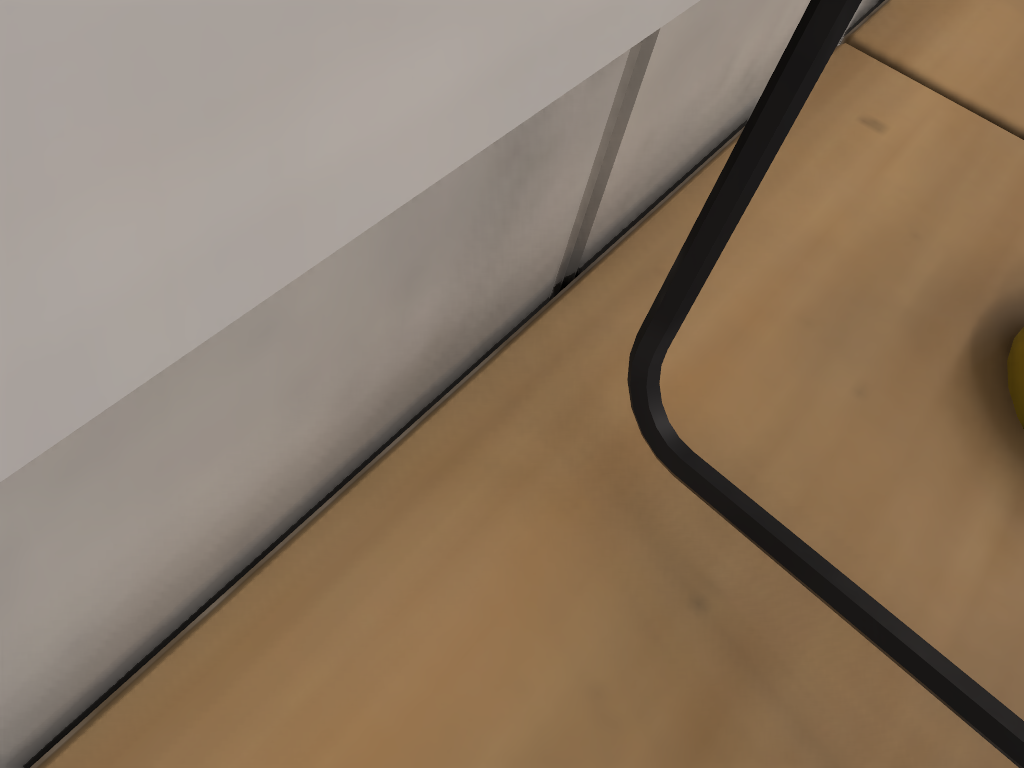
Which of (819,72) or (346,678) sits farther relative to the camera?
(346,678)

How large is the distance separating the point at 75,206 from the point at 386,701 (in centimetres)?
15.3

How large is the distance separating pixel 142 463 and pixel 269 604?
0.061 metres

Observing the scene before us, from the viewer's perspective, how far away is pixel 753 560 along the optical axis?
23.8 cm

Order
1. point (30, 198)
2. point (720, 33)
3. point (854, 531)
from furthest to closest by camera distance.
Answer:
point (720, 33) > point (854, 531) > point (30, 198)

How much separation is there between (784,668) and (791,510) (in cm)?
4.4

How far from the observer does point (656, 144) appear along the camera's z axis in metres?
0.293

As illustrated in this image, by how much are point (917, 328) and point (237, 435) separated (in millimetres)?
217

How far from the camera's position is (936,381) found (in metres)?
0.290

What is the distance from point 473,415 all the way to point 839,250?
5.74 inches

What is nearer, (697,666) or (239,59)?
(239,59)

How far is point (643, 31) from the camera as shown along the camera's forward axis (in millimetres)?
140

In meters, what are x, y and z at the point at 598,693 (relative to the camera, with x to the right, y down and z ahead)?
(0.019, 0.067, 0.210)

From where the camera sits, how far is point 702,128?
32.6 cm

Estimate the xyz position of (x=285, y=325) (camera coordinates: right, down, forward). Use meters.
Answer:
(-0.040, -0.010, 0.170)

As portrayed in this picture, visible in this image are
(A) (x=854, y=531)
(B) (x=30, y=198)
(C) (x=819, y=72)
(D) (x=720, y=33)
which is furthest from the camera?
(D) (x=720, y=33)

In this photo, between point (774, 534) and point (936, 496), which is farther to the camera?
point (936, 496)

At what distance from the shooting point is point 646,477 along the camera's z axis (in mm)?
248

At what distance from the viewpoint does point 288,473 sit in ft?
0.687

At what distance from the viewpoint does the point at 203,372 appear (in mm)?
157

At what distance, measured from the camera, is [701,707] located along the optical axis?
21.2 cm

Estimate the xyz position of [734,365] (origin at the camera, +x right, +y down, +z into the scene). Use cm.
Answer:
(6.4, -0.5, 27.8)
